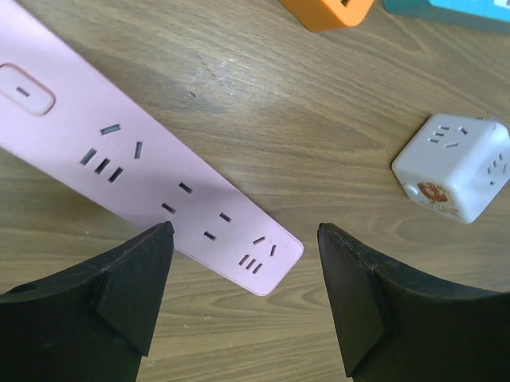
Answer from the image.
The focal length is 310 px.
Moving the white plug adapter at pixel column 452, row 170 over to the pink power strip requires a horizontal shift in the frame to the left.
toward the white plug adapter, the camera-relative depth direction for the pink power strip: farther
